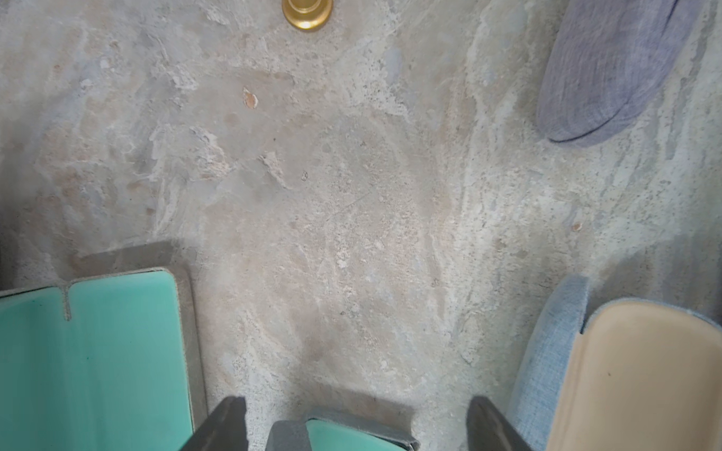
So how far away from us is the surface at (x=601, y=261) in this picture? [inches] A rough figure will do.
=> Maybe 8 in.
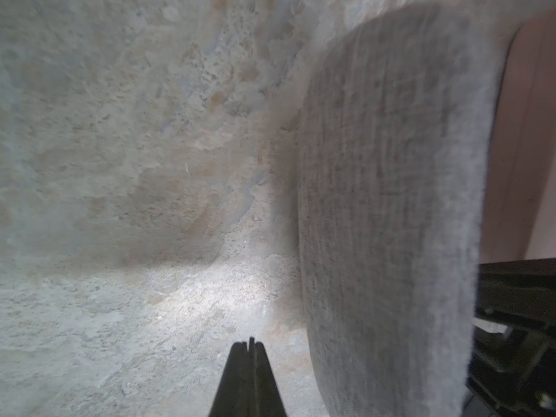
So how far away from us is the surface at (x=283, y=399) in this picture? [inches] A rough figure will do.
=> Maybe 6 in.
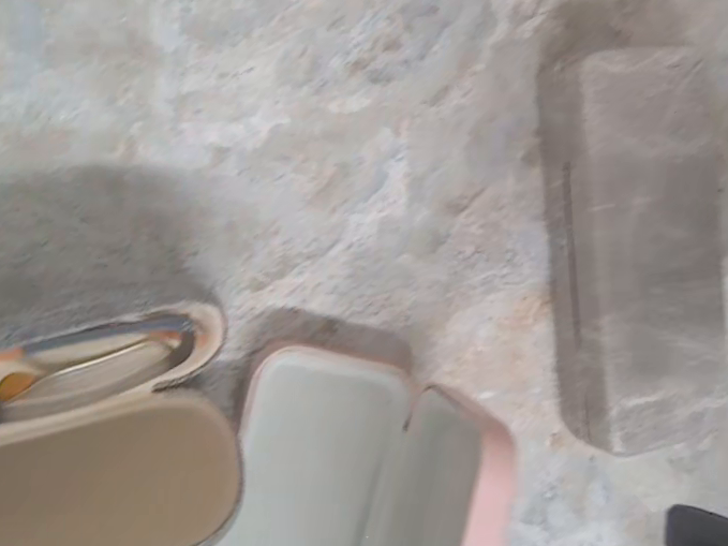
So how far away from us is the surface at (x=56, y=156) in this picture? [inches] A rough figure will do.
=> Maybe 10 in.
